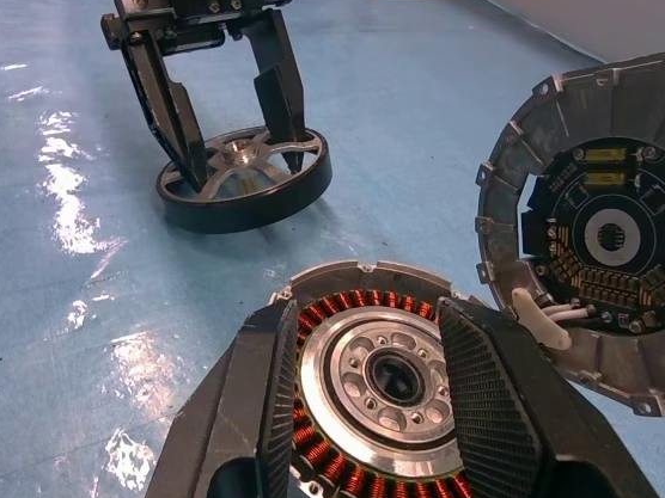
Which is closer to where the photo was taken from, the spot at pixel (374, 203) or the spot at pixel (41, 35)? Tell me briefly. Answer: Closer: the spot at pixel (374, 203)
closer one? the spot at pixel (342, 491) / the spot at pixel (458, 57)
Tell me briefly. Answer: Closer: the spot at pixel (342, 491)
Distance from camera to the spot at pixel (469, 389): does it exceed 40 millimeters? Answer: yes
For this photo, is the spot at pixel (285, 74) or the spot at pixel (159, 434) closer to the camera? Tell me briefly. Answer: The spot at pixel (159, 434), by the look of it.
